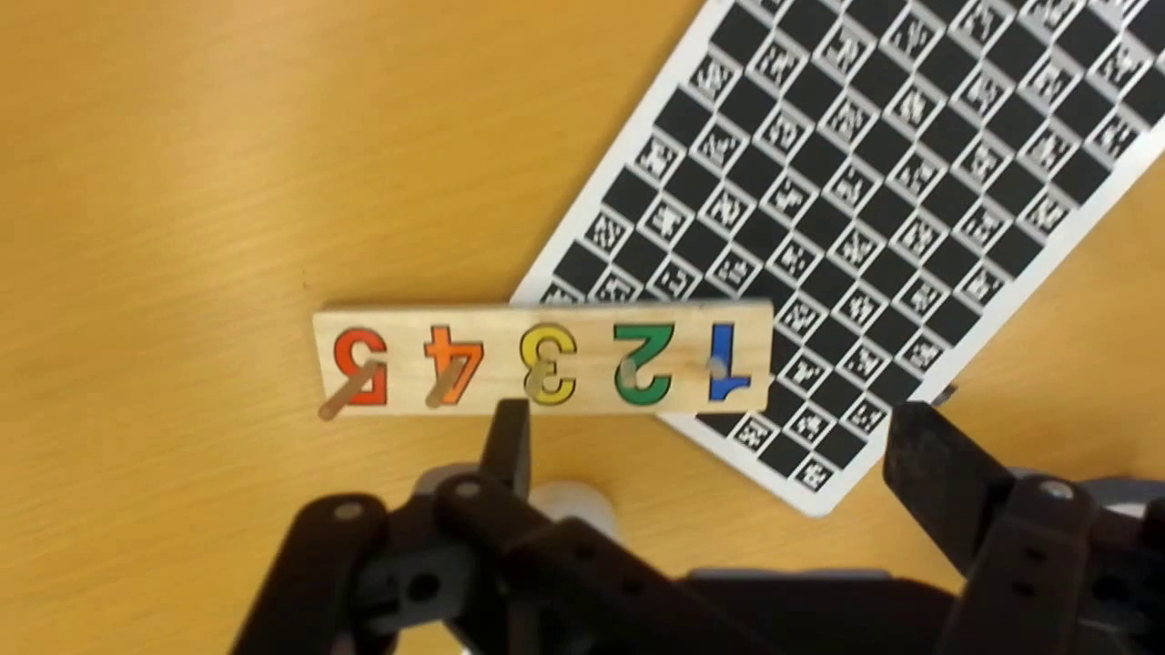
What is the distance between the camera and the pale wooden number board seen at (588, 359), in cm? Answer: 31.6 cm
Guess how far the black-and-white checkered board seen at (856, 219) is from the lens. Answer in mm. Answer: 306 mm
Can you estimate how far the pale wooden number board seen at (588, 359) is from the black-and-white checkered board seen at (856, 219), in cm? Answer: 13.9 cm
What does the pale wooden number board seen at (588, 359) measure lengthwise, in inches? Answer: 8.5 in
